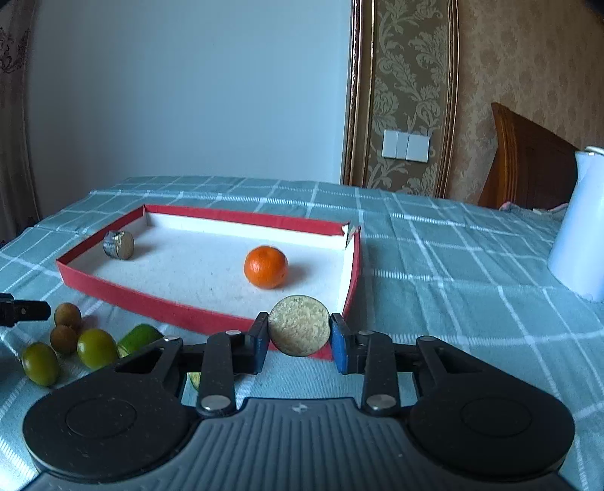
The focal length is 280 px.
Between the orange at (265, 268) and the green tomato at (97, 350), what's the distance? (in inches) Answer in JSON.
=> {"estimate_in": 6.6}
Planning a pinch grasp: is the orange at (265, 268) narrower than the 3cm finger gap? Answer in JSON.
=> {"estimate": false}
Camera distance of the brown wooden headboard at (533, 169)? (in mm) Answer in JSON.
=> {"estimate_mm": 864}
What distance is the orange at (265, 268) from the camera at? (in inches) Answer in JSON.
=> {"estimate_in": 10.5}
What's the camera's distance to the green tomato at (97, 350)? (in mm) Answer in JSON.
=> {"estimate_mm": 158}
